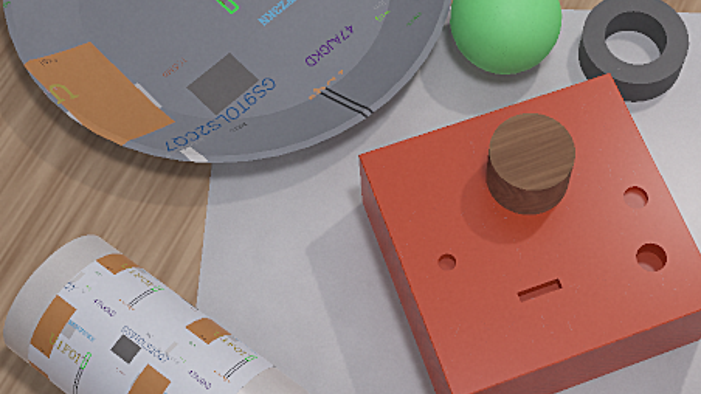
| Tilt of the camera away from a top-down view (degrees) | 25° |
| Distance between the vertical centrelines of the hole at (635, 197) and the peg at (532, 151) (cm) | 5.0 cm |
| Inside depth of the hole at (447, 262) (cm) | 0.5 cm |
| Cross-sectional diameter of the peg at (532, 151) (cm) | 3.8 cm |
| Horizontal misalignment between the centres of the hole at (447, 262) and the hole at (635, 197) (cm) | 9.1 cm |
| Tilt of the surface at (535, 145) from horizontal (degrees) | 0° |
